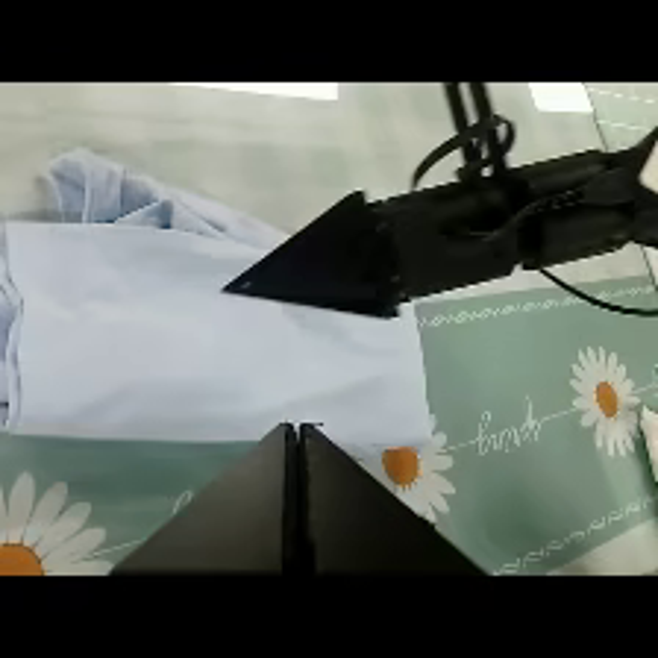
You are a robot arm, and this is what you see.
Please tell me whether the spot at pixel (374, 210) or the spot at pixel (295, 227) is farther from the camera. Answer in JSON.
=> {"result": "spot at pixel (295, 227)"}
What distance is the spot at pixel (116, 283) from the camera at, in centimetres? Answer in JSON.
=> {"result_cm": 49.4}
What's the distance to the spot at pixel (621, 257) from the camera position, in centimetres? Answer in JSON.
=> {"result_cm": 86.2}
How far does the spot at pixel (262, 136) lie from the point of view of this shot, in centimetres? Answer in JSON.
=> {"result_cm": 60.8}
In the actual world, the spot at pixel (621, 257) is how far from the spot at pixel (597, 556), in centimetres? Answer in JSON.
=> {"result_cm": 37.6}
Let me check the distance from the spot at pixel (374, 210) to the spot at pixel (295, 227). Report lengths in centimetres. Answer in JSON.
=> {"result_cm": 22.3}
